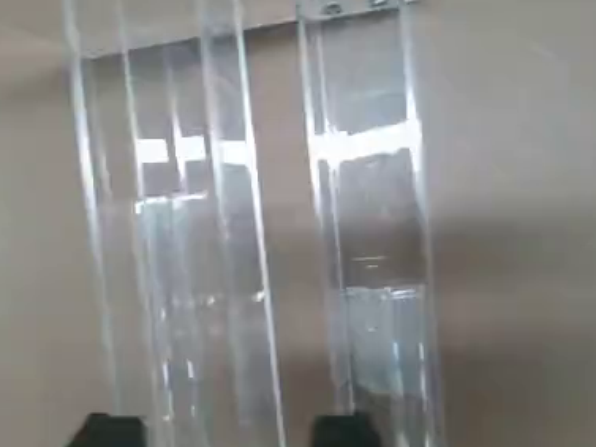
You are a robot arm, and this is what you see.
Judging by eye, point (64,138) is 12 inches from the camera.
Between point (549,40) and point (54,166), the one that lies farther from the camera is point (54,166).
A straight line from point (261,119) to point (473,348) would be 5 inches long.
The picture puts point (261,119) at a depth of 11 inches.
